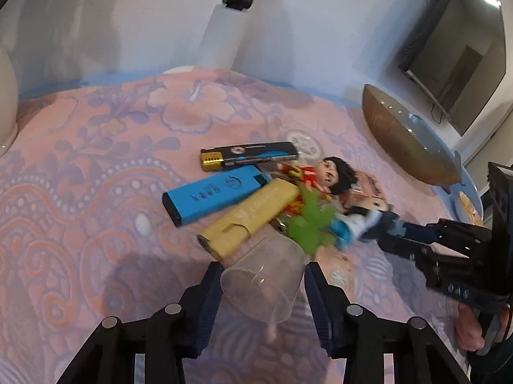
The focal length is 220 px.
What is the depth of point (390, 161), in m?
0.331
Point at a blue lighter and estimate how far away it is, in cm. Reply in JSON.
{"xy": [215, 195], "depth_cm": 14.4}
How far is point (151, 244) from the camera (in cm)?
11.9
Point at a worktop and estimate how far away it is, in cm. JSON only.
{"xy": [85, 186], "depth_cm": 11.8}
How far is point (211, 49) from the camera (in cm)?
20.9
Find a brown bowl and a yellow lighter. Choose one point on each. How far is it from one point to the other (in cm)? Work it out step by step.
Brown bowl: pixel (405, 140), depth ≈ 26.4 cm
Yellow lighter: pixel (247, 219), depth ≈ 13.9 cm
Gap in the image plane ≈ 24.7 cm
Depth gap = 26.4 − 13.9 = 12.5 cm
Distance = √(gap in the image plane² + depth gap²) = √(24.7² + 12.5²) = 27.7 cm
